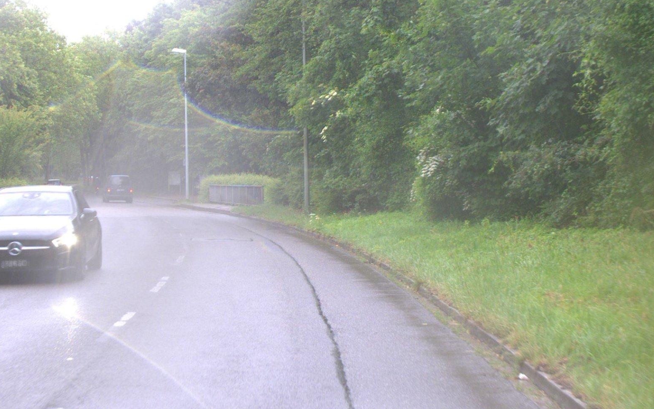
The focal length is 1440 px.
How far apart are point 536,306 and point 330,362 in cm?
210

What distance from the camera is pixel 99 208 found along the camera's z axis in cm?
2154

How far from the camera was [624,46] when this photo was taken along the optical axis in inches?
819

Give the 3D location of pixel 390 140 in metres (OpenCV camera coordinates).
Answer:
(1.73, -1.74, 39.55)

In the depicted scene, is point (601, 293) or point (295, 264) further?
point (295, 264)

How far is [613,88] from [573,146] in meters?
1.90

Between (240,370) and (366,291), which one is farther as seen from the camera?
(366,291)

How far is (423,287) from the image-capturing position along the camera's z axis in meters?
19.5

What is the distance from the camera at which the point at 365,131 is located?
42769 mm

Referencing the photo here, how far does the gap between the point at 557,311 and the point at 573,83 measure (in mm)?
13182

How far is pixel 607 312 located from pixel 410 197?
27659 mm

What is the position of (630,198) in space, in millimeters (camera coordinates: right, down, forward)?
(4719, -94, 22486)

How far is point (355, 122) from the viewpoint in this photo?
44.0m

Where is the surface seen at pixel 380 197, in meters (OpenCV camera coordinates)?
(1.72, -0.21, 46.01)

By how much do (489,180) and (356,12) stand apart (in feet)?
48.6

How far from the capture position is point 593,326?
1157 centimetres

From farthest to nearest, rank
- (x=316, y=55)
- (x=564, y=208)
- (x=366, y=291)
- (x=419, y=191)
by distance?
(x=316, y=55)
(x=419, y=191)
(x=564, y=208)
(x=366, y=291)

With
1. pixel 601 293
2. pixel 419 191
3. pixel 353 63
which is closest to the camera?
pixel 601 293

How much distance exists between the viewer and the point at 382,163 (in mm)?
40257

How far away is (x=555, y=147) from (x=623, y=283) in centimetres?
1308

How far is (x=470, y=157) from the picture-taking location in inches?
1169

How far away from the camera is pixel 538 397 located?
10.1m

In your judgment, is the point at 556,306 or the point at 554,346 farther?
the point at 556,306
